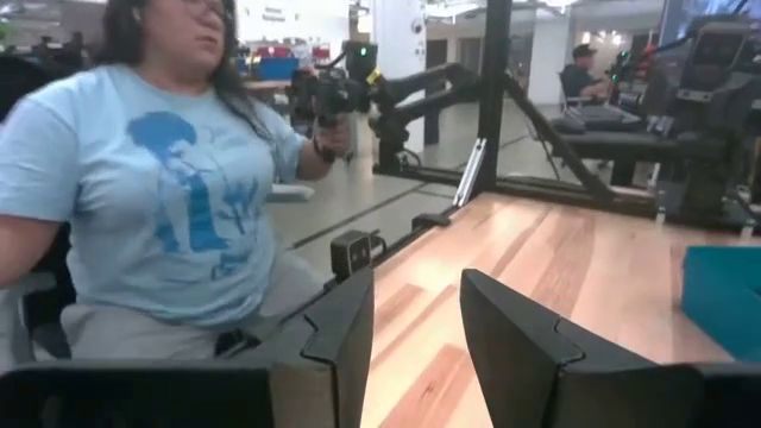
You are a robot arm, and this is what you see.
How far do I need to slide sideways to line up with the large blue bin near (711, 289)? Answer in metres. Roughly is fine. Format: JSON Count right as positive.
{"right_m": 0.30}
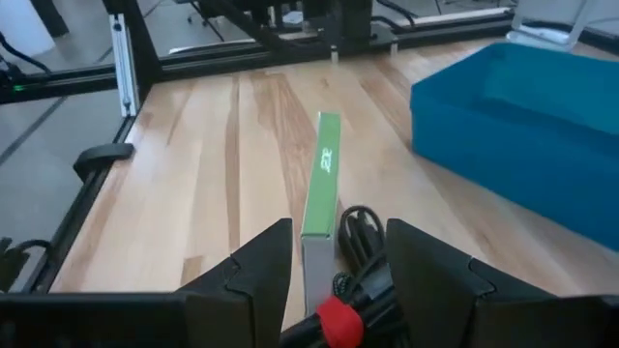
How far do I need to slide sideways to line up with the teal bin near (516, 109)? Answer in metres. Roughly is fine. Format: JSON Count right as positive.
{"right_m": 0.24}
